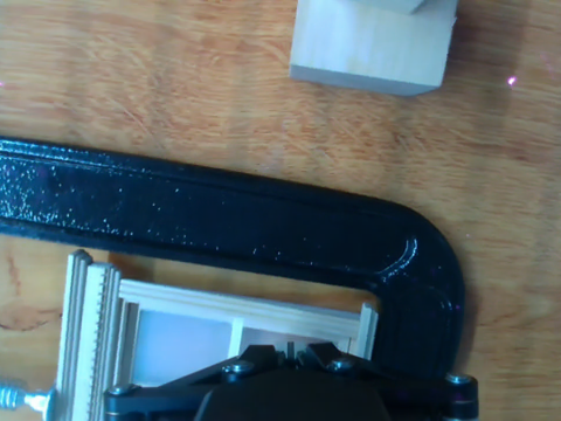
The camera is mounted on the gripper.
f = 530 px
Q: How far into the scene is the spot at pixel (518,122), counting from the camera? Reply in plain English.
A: The camera is separated from the spot at pixel (518,122) by 10.2 inches.
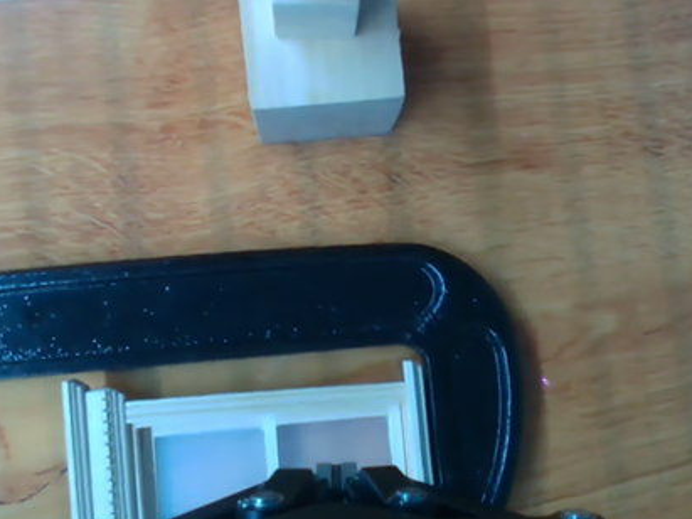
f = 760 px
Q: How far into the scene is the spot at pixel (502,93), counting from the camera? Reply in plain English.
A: The camera is separated from the spot at pixel (502,93) by 13.8 inches.
